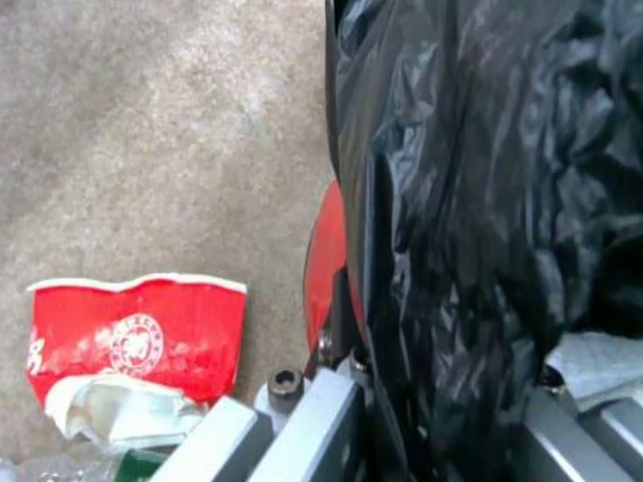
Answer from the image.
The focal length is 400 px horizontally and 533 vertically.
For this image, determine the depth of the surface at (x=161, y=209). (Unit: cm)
Approximately 38.6 cm.

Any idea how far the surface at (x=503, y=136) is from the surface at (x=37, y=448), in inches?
Somewhere around 14.4 in.

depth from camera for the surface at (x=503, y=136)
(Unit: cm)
6.4 cm.

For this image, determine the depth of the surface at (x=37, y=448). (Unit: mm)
About 308 mm from the camera.

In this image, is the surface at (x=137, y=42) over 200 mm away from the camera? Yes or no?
Yes.

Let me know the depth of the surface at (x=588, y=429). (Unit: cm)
7.8 cm, roughly.

